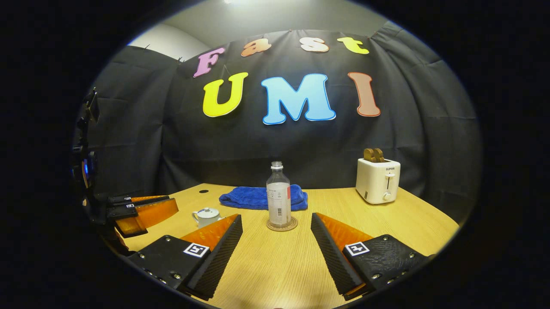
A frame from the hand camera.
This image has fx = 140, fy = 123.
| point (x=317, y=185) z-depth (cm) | 65.8 |
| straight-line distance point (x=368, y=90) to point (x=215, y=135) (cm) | 96.7 |
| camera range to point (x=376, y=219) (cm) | 27.9 |
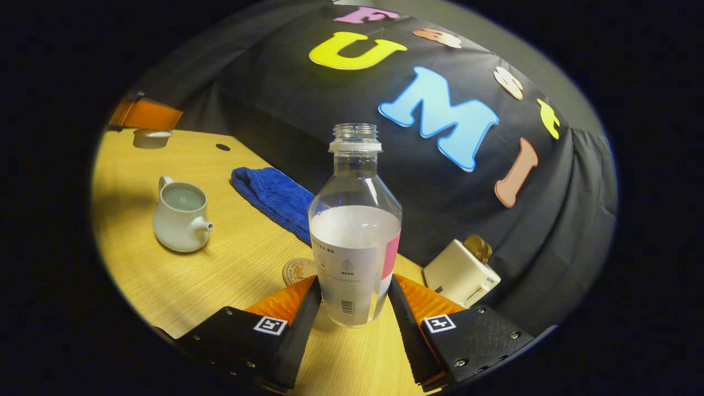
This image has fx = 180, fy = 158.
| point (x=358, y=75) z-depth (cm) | 48.2 |
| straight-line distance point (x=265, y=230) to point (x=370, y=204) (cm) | 26.5 |
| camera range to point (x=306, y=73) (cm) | 49.2 |
